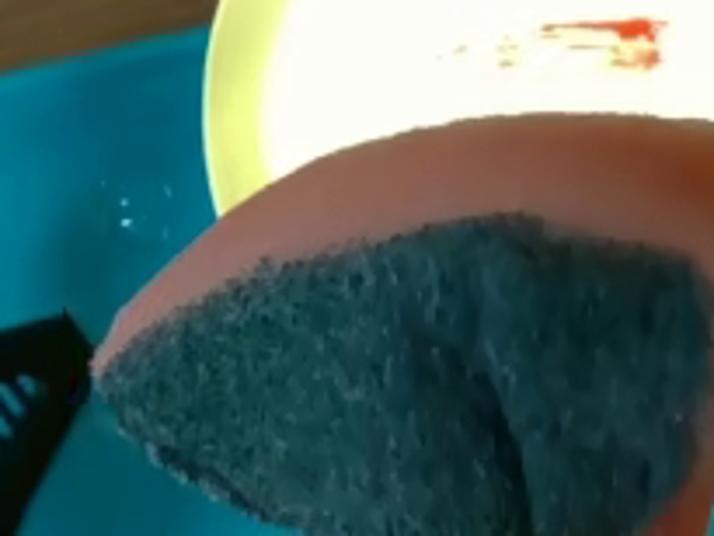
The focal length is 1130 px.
The picture puts point (x=266, y=308) at a depth of 0.09 meters.
The picture puts point (x=646, y=495) at a depth of 0.09 meters.
The picture puts the sponge @ (x=437, y=374) at a depth of 0.09 meters.
The picture puts point (x=165, y=40) at a depth of 0.38 meters.
The picture puts point (x=200, y=328) at a depth of 0.10 meters.
The picture puts point (x=604, y=492) at a depth of 0.09 meters.
Point (x=663, y=489) lies at roughly 0.09 meters from the camera.
